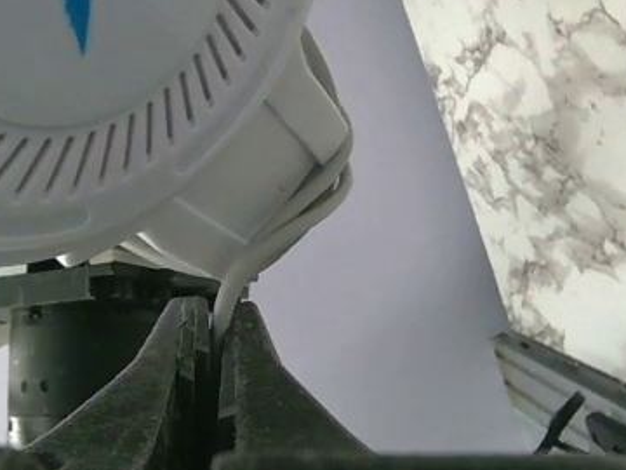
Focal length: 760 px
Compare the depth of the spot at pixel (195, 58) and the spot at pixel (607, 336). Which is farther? spot at pixel (607, 336)
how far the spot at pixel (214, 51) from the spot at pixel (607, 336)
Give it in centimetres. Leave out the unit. 43.7
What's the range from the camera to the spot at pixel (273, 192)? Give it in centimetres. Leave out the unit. 14.3
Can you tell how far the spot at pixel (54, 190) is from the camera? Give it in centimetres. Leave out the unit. 9.4
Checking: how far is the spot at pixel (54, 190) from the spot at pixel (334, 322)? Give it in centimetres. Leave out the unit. 62.9
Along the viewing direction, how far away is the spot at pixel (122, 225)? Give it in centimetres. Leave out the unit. 10.8
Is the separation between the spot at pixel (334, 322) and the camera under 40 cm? no
